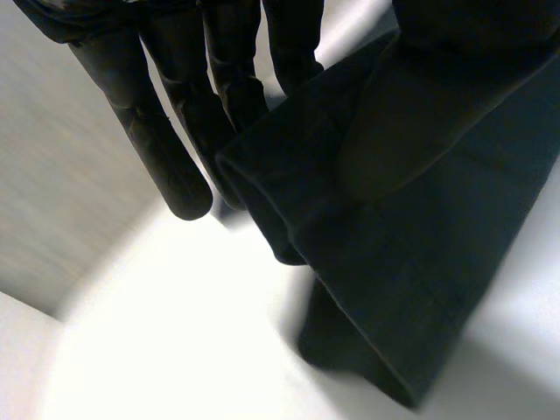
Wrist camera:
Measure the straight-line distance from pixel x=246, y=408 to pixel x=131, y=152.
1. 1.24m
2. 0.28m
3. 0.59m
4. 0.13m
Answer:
3
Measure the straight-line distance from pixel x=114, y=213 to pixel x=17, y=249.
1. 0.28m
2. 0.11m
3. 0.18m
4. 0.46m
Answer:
3
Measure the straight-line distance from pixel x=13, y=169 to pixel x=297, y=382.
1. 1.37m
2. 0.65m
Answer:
2
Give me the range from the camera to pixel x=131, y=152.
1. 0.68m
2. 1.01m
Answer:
1
